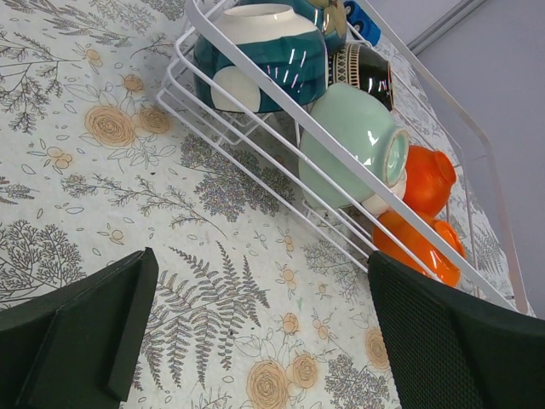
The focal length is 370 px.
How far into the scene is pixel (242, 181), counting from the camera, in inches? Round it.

14 in

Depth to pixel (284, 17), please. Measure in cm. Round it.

28 cm

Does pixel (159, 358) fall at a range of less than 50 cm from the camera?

Yes

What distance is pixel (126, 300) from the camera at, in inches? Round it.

5 in

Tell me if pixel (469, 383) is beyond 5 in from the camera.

No

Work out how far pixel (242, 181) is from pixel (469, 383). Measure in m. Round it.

0.29 m

